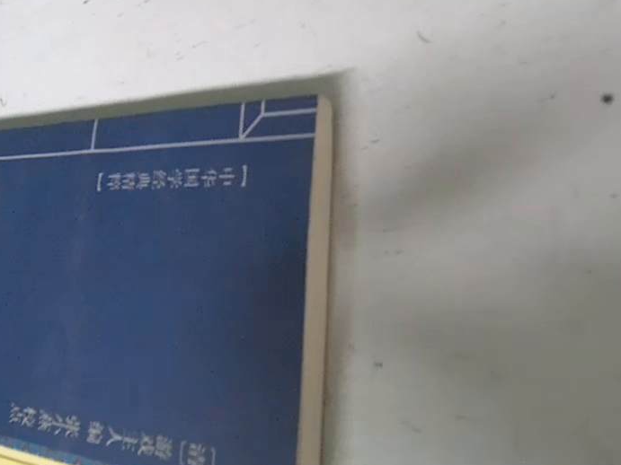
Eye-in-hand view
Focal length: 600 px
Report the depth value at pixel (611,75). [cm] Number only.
11.9
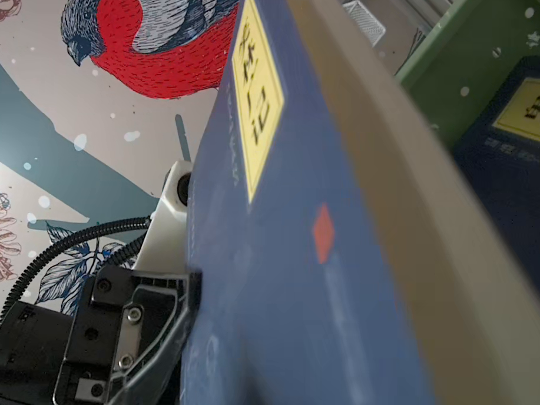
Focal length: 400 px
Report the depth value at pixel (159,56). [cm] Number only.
55.4
